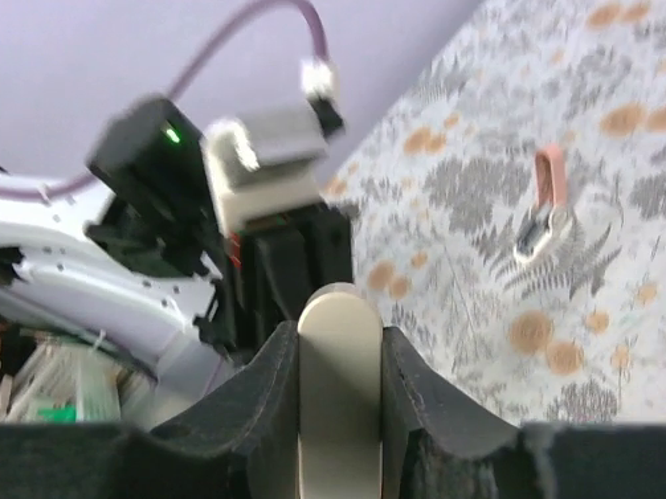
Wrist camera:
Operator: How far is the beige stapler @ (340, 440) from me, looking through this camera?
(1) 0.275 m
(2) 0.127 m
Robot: 2
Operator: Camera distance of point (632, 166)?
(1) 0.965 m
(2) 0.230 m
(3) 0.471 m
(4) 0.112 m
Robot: 3
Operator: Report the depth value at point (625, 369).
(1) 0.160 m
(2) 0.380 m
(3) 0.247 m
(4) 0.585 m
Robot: 2
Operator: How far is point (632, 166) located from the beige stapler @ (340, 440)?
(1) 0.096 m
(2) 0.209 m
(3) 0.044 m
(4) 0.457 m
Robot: 4
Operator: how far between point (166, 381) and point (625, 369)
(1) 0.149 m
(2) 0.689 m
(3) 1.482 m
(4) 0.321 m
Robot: 2
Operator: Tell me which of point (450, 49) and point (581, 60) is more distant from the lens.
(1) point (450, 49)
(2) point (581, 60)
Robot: 1
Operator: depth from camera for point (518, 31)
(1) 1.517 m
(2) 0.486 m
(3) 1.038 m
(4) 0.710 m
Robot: 4
